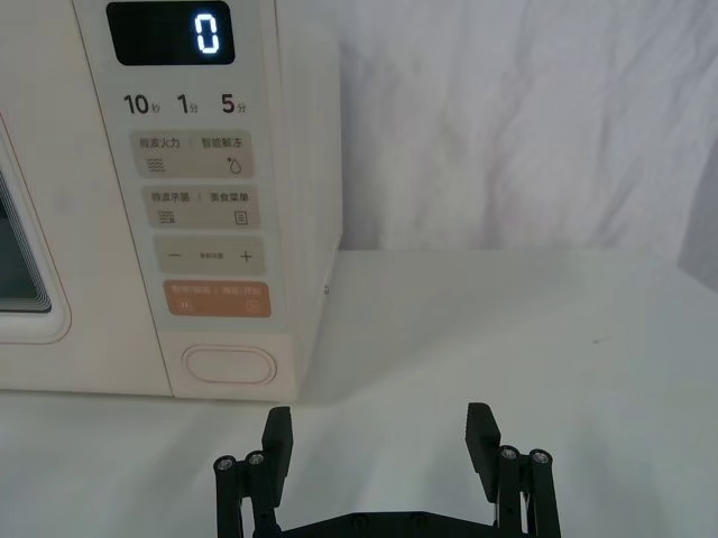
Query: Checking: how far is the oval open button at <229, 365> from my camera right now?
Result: 26.5cm
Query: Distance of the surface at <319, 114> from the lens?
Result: 31.1cm
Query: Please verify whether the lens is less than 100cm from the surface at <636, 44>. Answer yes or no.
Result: Yes
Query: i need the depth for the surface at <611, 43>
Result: 48.6cm
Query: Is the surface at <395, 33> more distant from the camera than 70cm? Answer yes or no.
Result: No
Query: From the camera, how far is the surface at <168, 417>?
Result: 28.2cm
